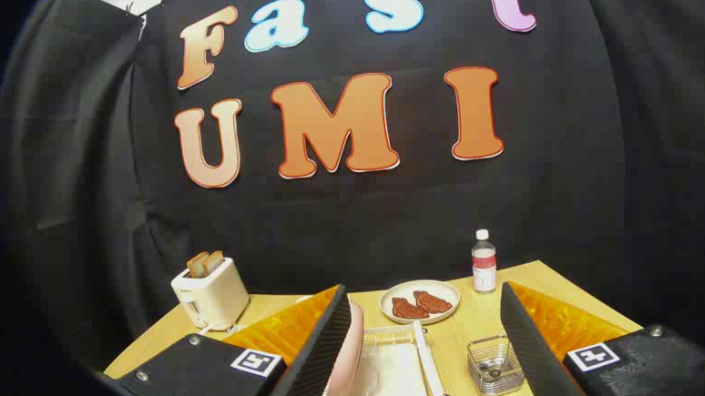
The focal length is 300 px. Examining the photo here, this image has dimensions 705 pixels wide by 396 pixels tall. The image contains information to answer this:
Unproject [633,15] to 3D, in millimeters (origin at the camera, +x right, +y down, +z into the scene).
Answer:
(816, -632, 410)

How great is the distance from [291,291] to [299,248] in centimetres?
18.0

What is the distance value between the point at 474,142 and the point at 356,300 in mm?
589

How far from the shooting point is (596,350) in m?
0.055

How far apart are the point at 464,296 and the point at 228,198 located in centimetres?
73.9

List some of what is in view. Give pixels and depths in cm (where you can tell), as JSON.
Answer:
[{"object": "dish rack", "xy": [413, 372], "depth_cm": 42.6}, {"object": "bottle", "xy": [483, 261], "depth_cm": 62.1}, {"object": "toaster", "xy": [210, 295], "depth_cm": 59.2}, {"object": "pink plate", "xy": [346, 356]}]

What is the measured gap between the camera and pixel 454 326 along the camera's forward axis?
21.69 inches

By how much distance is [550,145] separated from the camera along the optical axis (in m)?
0.731

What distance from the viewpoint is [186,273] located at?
2.096ft

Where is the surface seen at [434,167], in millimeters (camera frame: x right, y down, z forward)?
(221, -96, 786)

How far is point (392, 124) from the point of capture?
2.557ft

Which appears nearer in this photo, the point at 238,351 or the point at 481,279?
the point at 238,351

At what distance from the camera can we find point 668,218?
1.630 feet

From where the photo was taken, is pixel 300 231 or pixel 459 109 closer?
pixel 459 109

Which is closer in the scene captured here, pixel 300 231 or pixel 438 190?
pixel 438 190

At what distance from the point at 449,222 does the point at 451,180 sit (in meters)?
0.137

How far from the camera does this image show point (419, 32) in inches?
28.49

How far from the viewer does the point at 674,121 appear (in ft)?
1.383
